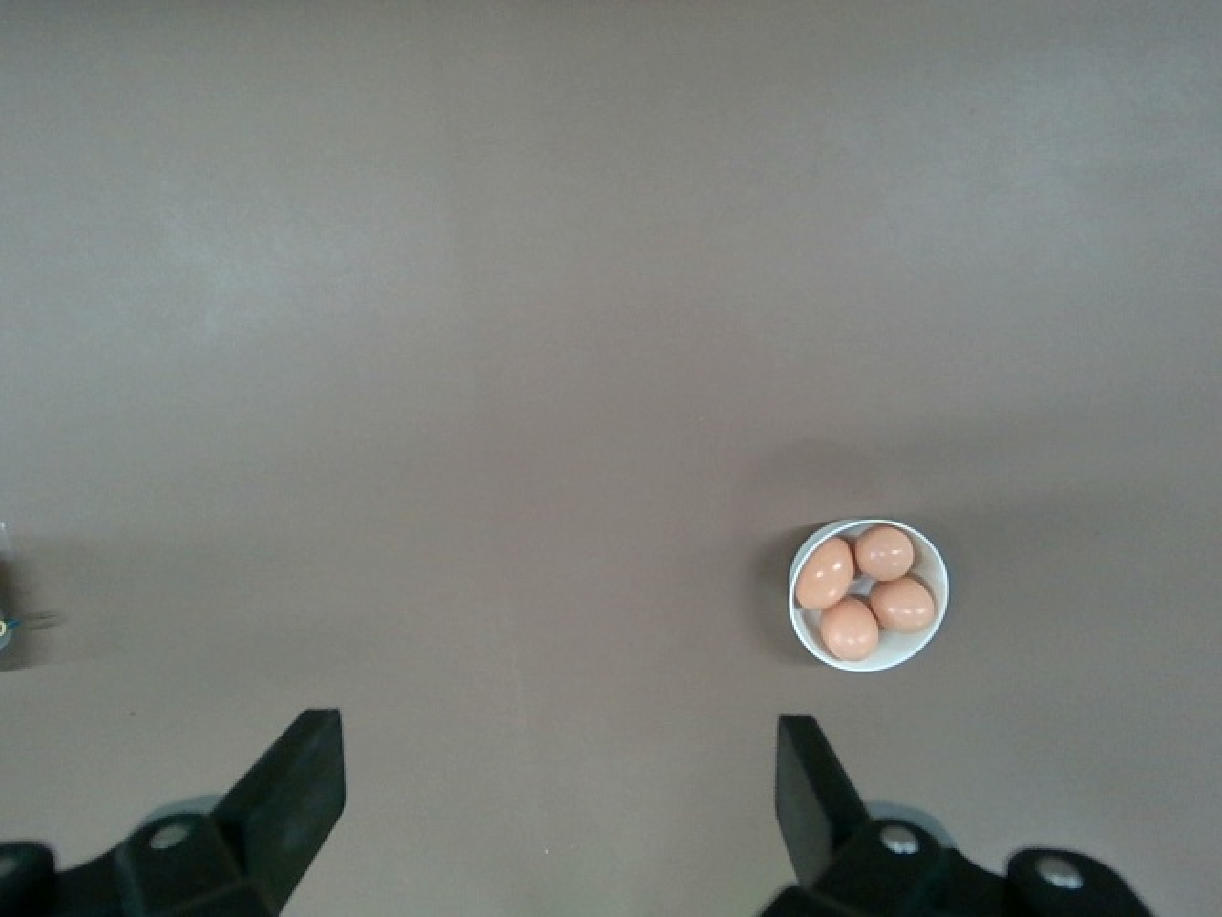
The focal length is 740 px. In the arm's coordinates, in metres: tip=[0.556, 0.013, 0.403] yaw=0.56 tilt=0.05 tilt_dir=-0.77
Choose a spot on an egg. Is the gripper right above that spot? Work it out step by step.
Egg: at (825, 577)
Spot straight below the gripper: (589, 452)
Error right in the picture ≈ 0.171 m
Error up in the picture ≈ -0.088 m
Picture right, in the arm's axes = (cos(yaw), sin(yaw)) = (cos(0.56), sin(0.56)) = (0.847, 0.531)
Picture up, in the arm's axes = (-sin(yaw), cos(yaw)) = (-0.531, 0.847)
Move = error right · picture right + error up · picture up = 0.171 · (0.847, 0.531) + (-0.088) · (-0.531, 0.847) = (0.192, 0.016) m
Target = tip + move = (0.556, 0.013) + (0.192, 0.016) = (0.748, 0.029) m
Distance to move = √(0.192² + 0.016²) = 0.193 m
Lined up (within 0.02 m)? 0.193 ≥ 0.02, so no
